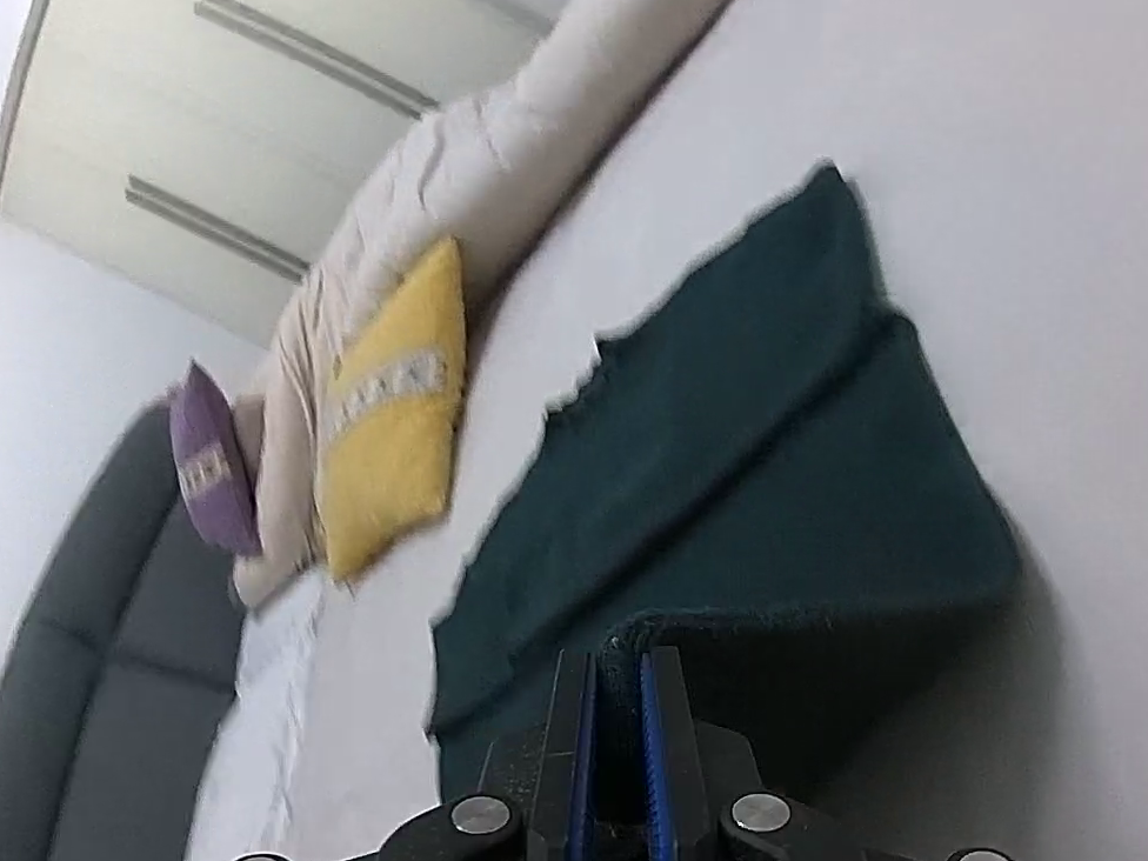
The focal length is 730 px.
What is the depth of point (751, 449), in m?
0.427
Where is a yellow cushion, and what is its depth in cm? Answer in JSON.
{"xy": [389, 418], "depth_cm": 101.1}
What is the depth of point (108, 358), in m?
2.337
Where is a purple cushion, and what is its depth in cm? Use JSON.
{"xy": [213, 481], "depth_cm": 154.0}
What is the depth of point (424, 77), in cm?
221.9
